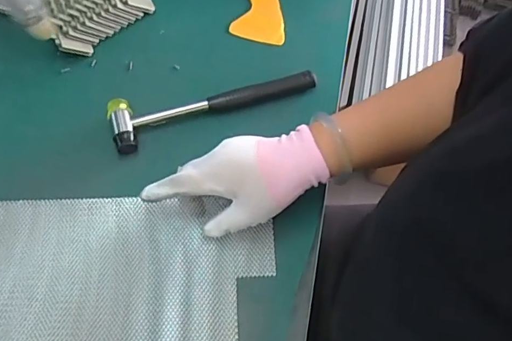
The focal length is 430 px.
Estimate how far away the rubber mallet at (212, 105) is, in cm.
51.1
